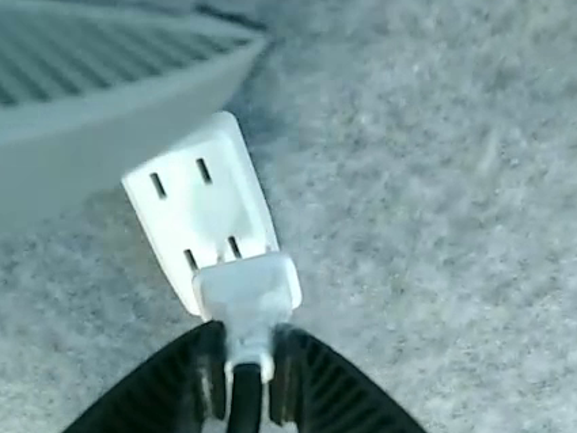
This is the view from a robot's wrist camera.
From this vantage point, how far off is the corded outlet socket near (202, 211)? 151 mm
What's farther from the viewpoint: the spot at pixel (426, 107) or the spot at pixel (520, 371)? the spot at pixel (520, 371)
What distance separates the spot at pixel (295, 253) from the corded outlet socket near (202, 211)? 37 mm
is the spot at pixel (185, 356) closer than 50 mm to the camera
(Y/N) N
When you look at this photo, can you tell me which of the two, the spot at pixel (235, 394) or the spot at pixel (295, 253), is positioned farther away from the camera that took it? the spot at pixel (295, 253)
